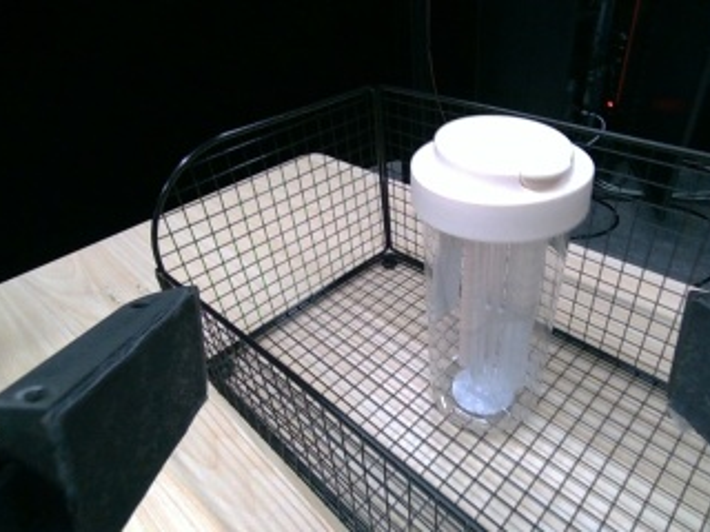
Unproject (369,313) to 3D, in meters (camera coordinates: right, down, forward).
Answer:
(0.013, 0.040, 0.408)

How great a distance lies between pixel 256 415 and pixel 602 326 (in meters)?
0.263

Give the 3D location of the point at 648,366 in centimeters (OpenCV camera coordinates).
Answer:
(20.9, 7.2, 32.7)

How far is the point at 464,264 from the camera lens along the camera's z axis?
223mm

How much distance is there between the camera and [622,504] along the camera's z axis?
25.7 centimetres

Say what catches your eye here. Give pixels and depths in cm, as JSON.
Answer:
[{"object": "white lid", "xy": [500, 176], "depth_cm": 19.4}]

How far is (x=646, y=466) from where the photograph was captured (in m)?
0.271

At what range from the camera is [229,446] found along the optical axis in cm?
31.9

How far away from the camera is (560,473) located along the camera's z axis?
275 mm

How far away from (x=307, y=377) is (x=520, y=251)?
20.2cm

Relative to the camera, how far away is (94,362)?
0.218ft

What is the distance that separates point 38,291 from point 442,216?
446mm

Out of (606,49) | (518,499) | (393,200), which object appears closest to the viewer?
(518,499)

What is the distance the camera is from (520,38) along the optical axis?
1.422 metres

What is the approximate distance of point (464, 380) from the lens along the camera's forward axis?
27.2 centimetres

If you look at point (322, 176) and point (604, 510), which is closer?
point (604, 510)

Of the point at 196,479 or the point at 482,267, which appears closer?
the point at 482,267

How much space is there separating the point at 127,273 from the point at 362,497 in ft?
1.150
